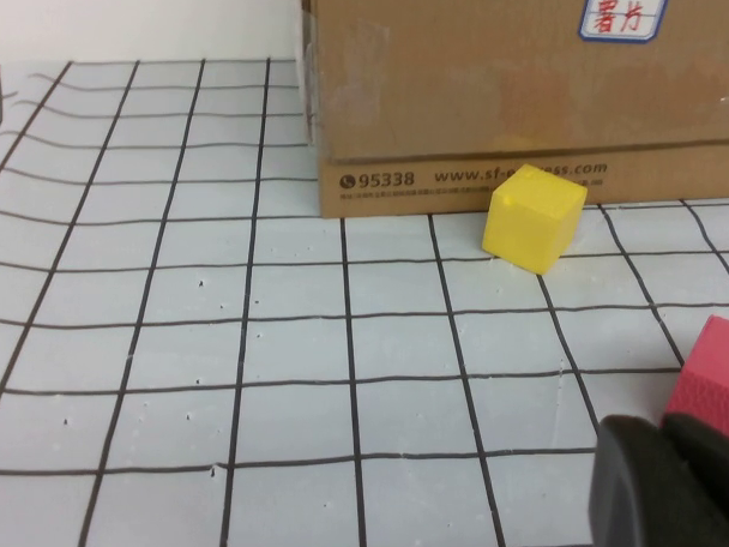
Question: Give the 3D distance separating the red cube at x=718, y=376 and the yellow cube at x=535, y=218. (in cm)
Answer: about 11.5 centimetres

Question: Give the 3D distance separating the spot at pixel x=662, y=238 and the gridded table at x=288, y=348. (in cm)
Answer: about 21.3 centimetres

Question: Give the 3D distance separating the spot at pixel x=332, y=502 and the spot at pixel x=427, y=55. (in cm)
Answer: about 20.3 centimetres

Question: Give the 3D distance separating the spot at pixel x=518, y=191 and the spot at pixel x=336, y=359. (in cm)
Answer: about 12.5 centimetres

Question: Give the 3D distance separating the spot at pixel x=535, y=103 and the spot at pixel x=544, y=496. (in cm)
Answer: about 19.2 centimetres

